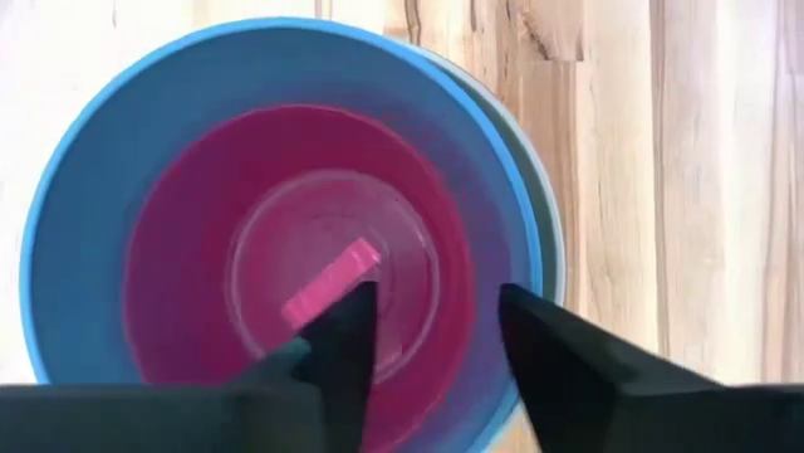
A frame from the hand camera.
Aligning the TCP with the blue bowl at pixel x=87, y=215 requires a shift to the left.
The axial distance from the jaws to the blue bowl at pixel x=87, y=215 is 24 mm.
